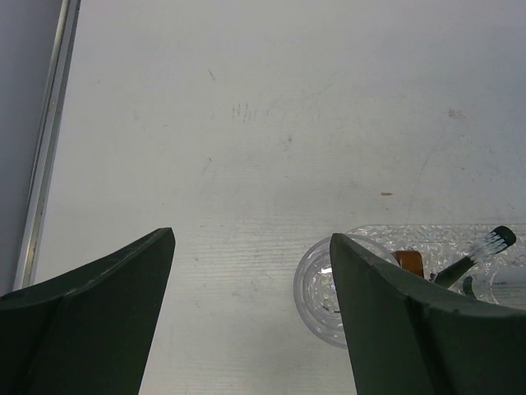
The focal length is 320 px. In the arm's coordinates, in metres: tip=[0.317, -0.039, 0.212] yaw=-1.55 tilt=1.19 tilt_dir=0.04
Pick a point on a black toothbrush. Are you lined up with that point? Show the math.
Black toothbrush: pixel (494, 243)
Where the gripper would land if lowered vertically: (268, 274)
Gap right in the image ~ 0.114 m
Gap up in the image ~ -0.001 m
Image right, in the arm's axes = (cos(yaw), sin(yaw)) = (cos(-1.55), sin(-1.55)) = (0.021, -1.000)
Image up, in the arm's axes = (-sin(yaw), cos(yaw)) = (1.000, 0.021)
Move = gap right * image right + gap up * image up = 0.114 * (0.021, -1.000) + (-0.001) * (1.000, 0.021) = (0.001, -0.114) m
Target = tip + move = (0.317, -0.039) + (0.001, -0.114) = (0.318, -0.153) m
Distance to move = sqrt(0.001**2 + (-0.114)**2) = 0.114 m
Lined up (within 0.02 m)? 0.114 >= 0.02, so no
